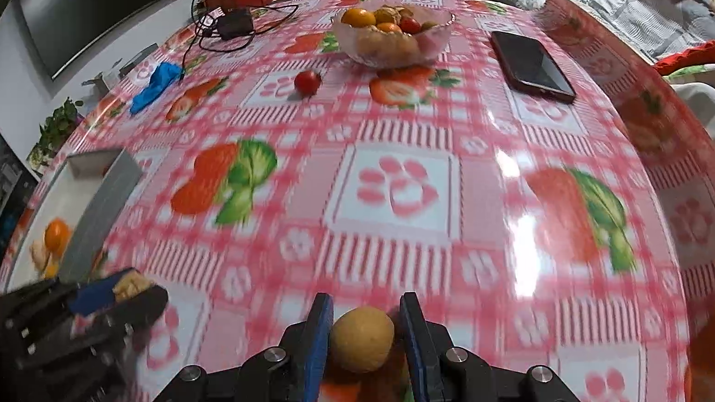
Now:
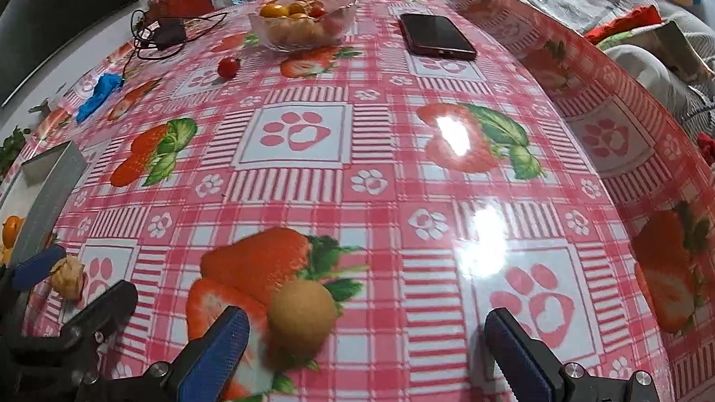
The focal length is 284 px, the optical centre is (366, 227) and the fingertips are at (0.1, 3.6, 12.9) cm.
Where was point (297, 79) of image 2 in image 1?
[392, 109]
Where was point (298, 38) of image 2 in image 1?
[390, 55]
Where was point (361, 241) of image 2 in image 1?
[468, 344]
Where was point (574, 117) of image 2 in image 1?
[664, 191]
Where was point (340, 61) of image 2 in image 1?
[438, 90]
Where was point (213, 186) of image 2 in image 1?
[301, 248]
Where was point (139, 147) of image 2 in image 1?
[205, 168]
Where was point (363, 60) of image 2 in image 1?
[462, 92]
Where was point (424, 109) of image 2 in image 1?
[533, 174]
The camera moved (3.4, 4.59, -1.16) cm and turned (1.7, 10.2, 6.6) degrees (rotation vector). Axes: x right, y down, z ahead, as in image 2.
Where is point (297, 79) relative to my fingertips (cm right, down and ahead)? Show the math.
Match in image 1: (392, 109)
Lens distortion: too large to triangulate
Depth: about 22.3 cm
Right of the camera: about -6.1 cm
Down from the camera: about -13.2 cm
From the fingertips = (right, down, depth) - fingertips = (-6.1, -13.2, 22.3) - (0.1, 3.6, 12.9) = (-6.2, -16.8, 9.4) cm
Between the fingers? no
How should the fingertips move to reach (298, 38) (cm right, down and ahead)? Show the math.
Match in image 1: (390, 55)
Lens distortion: too large to triangulate
Depth: about 24.3 cm
Right of the camera: about -7.0 cm
Down from the camera: about -19.8 cm
From the fingertips = (right, down, depth) - fingertips = (-7.0, -19.8, 24.3) - (0.1, 3.6, 12.9) = (-7.1, -23.4, 11.4) cm
Between the fingers? no
